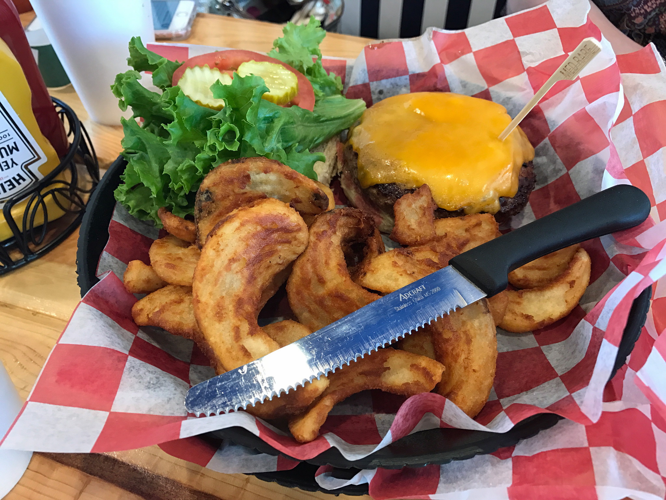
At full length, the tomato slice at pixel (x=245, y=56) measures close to 8 centimeters.
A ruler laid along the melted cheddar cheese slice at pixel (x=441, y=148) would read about 11 centimeters.
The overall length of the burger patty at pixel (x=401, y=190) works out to 12 centimeters.
